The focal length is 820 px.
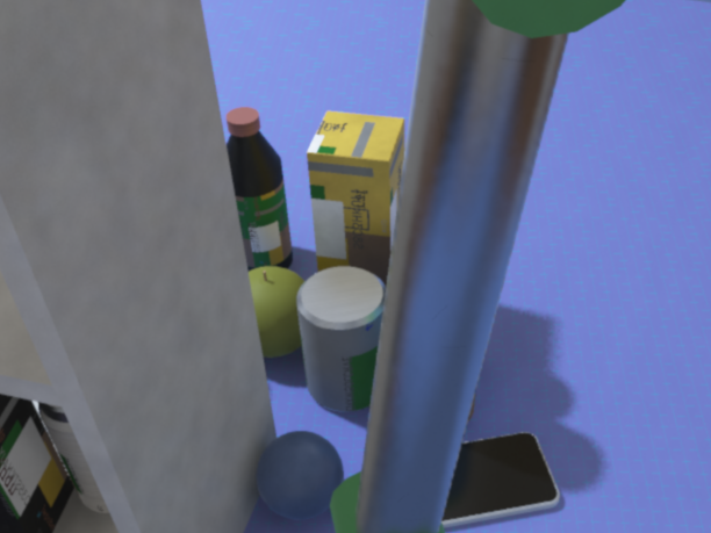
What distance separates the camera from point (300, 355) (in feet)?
2.509

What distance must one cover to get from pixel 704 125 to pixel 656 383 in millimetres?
451

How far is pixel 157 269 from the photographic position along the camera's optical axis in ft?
1.407

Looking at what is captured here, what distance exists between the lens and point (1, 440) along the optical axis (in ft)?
1.783

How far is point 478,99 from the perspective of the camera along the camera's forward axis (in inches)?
9.19

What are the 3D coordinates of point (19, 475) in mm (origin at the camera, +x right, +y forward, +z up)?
(-230, 567, -143)

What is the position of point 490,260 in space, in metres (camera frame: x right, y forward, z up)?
(0.045, 0.273, 0.002)

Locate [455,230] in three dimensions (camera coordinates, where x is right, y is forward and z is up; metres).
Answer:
(0.032, 0.263, 0.011)

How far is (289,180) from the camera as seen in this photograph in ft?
3.198

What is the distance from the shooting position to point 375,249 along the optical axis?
72.8cm

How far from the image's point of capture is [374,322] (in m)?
0.650

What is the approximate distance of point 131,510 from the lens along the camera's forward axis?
0.442 metres

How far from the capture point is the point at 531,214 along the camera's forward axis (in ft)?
2.986

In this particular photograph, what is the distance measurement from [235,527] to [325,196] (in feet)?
0.910
